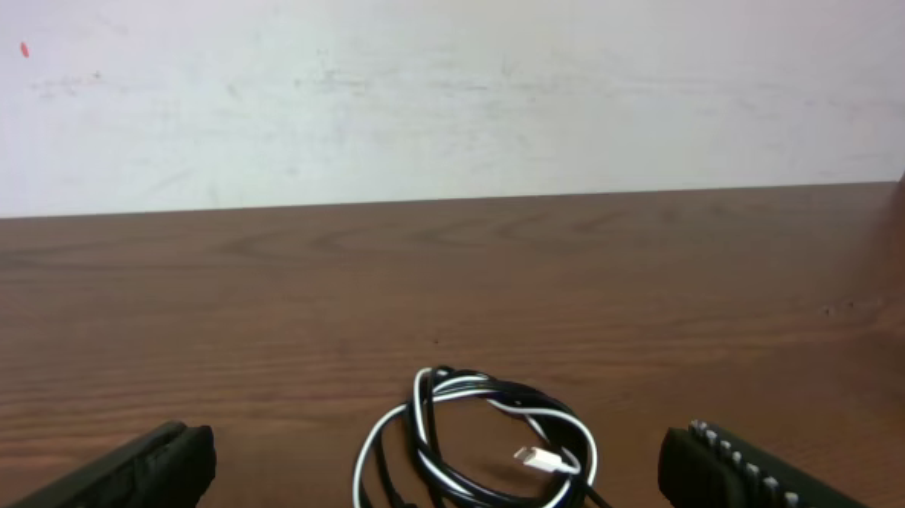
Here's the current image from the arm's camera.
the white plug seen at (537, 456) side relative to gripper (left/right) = right
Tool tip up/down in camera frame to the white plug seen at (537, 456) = down
